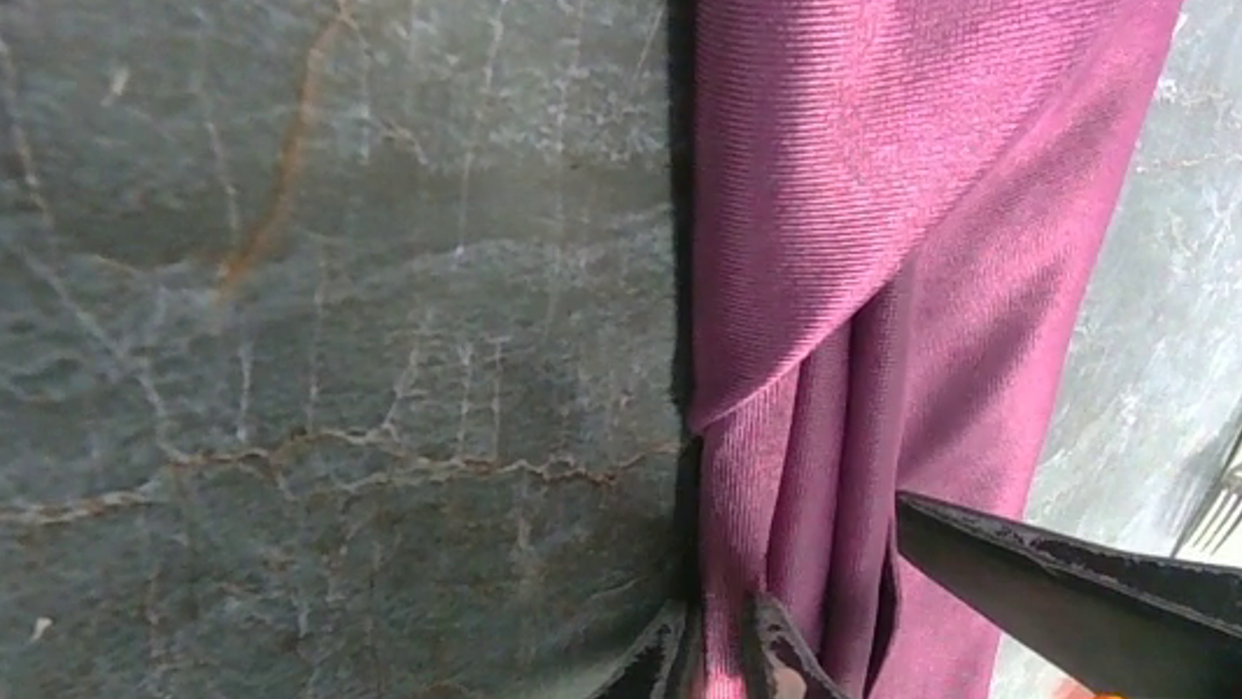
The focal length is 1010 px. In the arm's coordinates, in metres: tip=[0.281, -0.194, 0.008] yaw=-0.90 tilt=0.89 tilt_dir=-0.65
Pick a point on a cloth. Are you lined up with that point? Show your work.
Cloth: pixel (926, 57)
Spot straight below the gripper: (691, 603)
Gap right in the picture ≈ 0.031 m
Gap up in the picture ≈ 0.074 m
Picture right, in the arm's axes = (cos(yaw), sin(yaw)) = (cos(-0.90), sin(-0.90)) = (0.622, -0.783)
Picture up, in the arm's axes = (-sin(yaw), cos(yaw)) = (0.783, 0.622)
Move = gap right · picture right + gap up · picture up = 0.031 · (0.622, -0.783) + 0.074 · (0.783, 0.622) = (0.077, 0.022) m
Goal = tip + move = (0.281, -0.194) + (0.077, 0.022) = (0.358, -0.172) m
Distance to move = √(0.077² + 0.022²) = 0.080 m
Lined up (within 0.02 m)? 0.080 ≥ 0.02, so no
